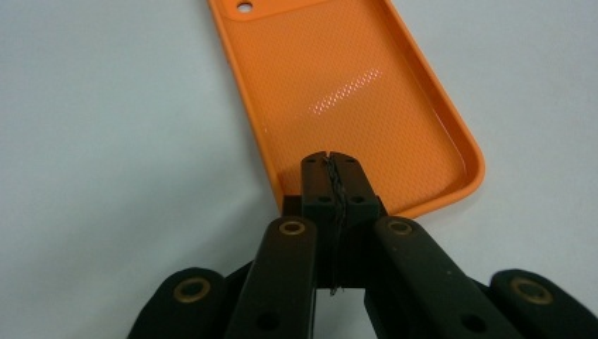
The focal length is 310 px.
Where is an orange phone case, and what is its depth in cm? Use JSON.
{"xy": [343, 95], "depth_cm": 11.9}
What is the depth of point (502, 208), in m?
0.11
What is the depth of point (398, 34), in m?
0.13
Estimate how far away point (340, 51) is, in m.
0.13
